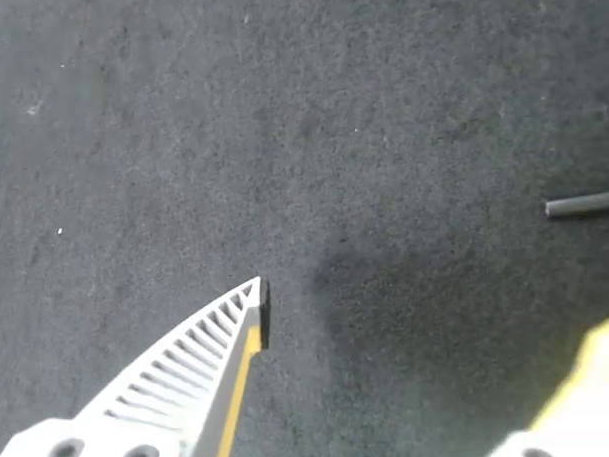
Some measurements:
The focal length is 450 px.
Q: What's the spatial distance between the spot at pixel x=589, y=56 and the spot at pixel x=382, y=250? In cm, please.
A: 7.6 centimeters
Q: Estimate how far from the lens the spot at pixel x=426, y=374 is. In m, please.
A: 0.132 meters
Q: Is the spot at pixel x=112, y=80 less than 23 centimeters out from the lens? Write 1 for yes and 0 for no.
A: 1
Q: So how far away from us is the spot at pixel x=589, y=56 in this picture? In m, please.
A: 0.125 meters
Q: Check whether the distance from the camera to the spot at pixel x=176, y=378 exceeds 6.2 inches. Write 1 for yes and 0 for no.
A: 0
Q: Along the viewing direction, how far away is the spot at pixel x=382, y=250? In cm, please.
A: 13.7 centimeters
